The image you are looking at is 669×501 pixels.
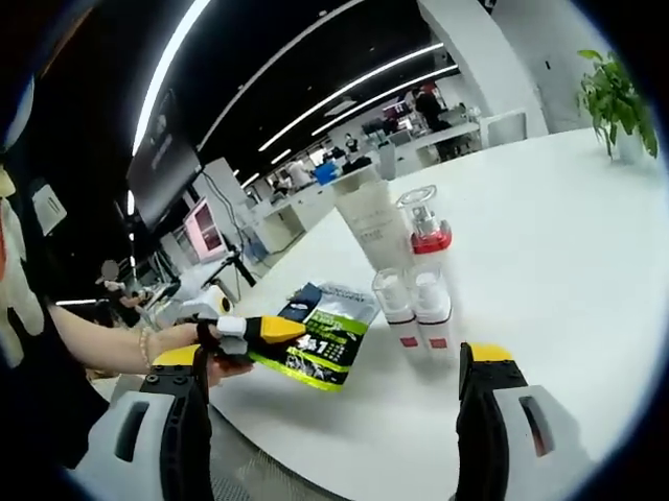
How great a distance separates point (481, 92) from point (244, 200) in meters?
4.44

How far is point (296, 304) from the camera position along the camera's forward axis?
0.911ft

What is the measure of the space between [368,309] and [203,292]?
0.755ft

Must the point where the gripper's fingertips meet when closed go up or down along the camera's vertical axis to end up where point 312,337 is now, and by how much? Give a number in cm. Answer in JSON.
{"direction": "down", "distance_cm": 4.0}

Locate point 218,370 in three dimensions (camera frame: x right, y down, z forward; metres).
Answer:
(-0.142, 0.150, 0.223)

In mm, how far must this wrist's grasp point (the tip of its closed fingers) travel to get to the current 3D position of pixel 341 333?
110

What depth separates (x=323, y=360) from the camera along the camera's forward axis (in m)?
0.20

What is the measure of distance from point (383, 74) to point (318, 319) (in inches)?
211.22

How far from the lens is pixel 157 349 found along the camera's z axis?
7.46 inches

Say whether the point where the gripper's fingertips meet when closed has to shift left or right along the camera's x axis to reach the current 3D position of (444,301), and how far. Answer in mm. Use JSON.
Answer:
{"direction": "right", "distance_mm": 77}

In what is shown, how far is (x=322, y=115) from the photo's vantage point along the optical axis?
458.3 cm

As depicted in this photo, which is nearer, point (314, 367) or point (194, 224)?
point (314, 367)

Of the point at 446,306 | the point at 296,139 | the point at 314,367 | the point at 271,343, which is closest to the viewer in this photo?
the point at 446,306

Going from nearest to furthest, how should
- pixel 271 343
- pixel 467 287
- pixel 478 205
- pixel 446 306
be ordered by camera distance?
pixel 446 306
pixel 271 343
pixel 467 287
pixel 478 205

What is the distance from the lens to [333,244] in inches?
27.47

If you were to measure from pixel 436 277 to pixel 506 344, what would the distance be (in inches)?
5.32

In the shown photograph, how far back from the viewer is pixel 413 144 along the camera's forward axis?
8.325 feet

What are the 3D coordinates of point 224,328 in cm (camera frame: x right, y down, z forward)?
(-11.7, 8.5, 21.1)

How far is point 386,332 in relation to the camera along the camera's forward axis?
28.4 cm

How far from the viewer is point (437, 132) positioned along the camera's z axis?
2.76 meters

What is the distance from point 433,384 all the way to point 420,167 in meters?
2.38

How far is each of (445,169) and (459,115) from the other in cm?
327.1

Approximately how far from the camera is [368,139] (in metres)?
4.57

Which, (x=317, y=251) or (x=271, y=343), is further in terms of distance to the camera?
(x=317, y=251)

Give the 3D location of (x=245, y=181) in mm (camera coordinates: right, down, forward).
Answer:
(-2217, -1797, 5178)

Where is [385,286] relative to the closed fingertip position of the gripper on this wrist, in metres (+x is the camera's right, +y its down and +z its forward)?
(0.032, -0.027, 0.045)

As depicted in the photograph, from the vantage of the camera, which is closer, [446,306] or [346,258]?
[446,306]
